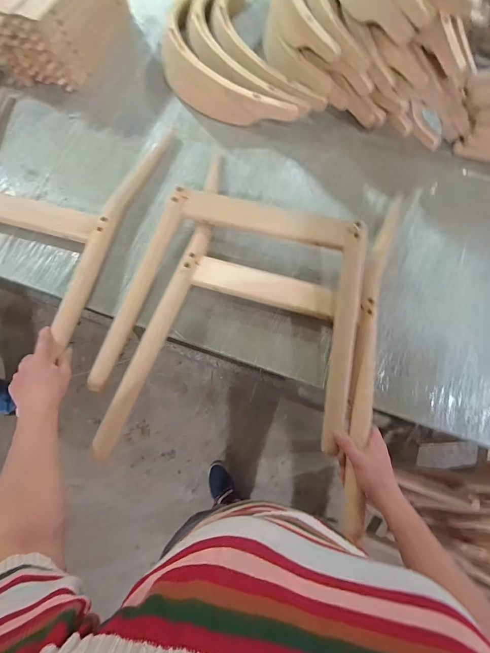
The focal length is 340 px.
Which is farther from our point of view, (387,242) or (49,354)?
(387,242)

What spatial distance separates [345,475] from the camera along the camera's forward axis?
528 millimetres

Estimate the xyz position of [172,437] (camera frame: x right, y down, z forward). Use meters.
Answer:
(-0.288, 0.438, 1.325)

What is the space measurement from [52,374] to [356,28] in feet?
2.992

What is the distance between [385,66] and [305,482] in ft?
4.263

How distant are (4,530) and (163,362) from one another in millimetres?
1062

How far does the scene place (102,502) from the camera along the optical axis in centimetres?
117.0

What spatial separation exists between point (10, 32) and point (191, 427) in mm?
1249

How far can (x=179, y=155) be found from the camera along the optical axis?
0.782m

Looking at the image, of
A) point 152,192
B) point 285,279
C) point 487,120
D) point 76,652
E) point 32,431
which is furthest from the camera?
point 487,120

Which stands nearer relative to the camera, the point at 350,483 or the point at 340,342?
the point at 350,483

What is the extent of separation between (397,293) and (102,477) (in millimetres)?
1146

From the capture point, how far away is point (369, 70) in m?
0.747

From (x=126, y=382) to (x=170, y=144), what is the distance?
575 mm

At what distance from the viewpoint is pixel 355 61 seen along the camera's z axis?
2.415ft

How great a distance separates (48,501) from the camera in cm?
37.8

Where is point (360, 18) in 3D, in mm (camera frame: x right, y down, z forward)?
(252, -673, 732)

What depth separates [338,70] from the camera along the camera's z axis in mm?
755

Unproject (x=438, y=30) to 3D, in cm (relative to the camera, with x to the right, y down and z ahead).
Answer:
(37.8, -58.0, 65.7)

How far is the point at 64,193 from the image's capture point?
2.437 feet

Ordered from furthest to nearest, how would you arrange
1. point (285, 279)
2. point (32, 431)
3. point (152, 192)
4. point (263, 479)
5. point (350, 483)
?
point (263, 479) > point (152, 192) > point (285, 279) > point (350, 483) > point (32, 431)

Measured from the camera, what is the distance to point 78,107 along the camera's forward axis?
0.825m

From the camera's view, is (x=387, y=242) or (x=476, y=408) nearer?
(x=476, y=408)
